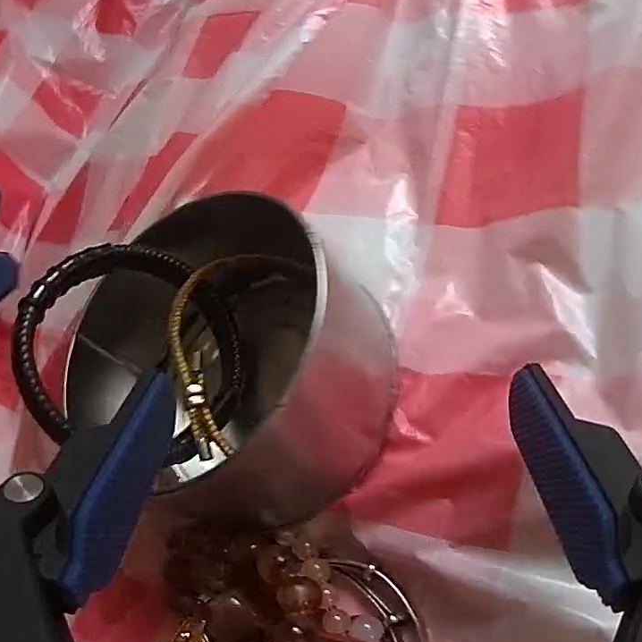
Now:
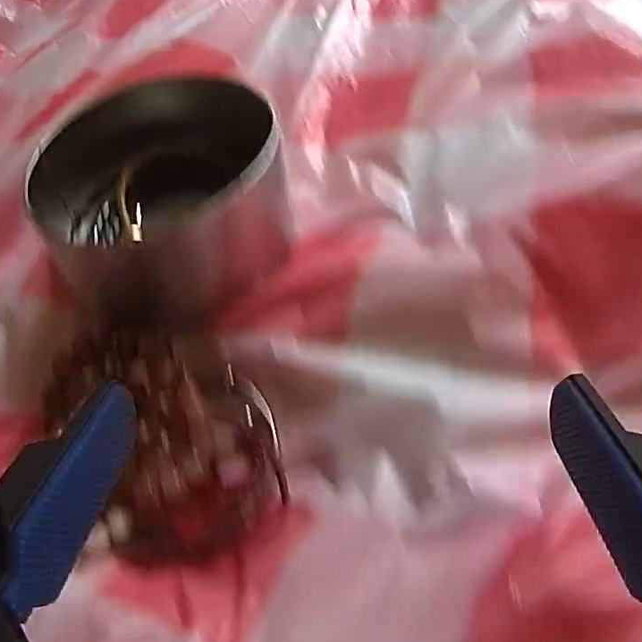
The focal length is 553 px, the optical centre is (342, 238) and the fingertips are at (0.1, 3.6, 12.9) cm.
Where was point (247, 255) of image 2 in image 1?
[378, 406]
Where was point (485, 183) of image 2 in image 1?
out of view
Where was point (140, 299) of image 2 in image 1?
[251, 488]
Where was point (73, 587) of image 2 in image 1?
out of view
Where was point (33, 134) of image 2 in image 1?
[131, 221]
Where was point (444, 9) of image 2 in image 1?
out of view
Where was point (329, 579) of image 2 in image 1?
out of view
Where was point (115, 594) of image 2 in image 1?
out of view
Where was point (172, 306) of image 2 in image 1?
[290, 491]
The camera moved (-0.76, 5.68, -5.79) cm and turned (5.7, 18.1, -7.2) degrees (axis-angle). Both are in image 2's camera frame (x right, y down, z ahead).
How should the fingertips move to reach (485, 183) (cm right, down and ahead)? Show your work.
In image 1: out of view, so can't triangulate
Estimated depth: about 19.6 cm
Right of the camera = (x - centre x) * depth / focal length = (485 - 342) * 19.6 / 553 = 5.1 cm
Down from the camera = (y - centre y) * depth / focal length = (183 - 238) * 19.6 / 553 = -1.9 cm
From the fingertips = (right, down, depth) - fingertips = (5.1, -1.9, 19.6) - (0.1, 3.6, 12.9) = (5.0, -5.5, 6.7) cm
Between the fingers? no
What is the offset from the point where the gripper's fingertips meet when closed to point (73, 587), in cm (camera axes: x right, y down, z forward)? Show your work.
In image 1: out of view, so can't triangulate
Estimated depth: about 12.4 cm
Right of the camera: about -7.9 cm
Down from the camera: about 10.3 cm
From the fingertips = (right, down, depth) - fingertips = (-7.9, 10.3, 12.4) - (0.1, 3.6, 12.9) = (-8.0, 6.7, -0.5) cm
Between the fingers? no
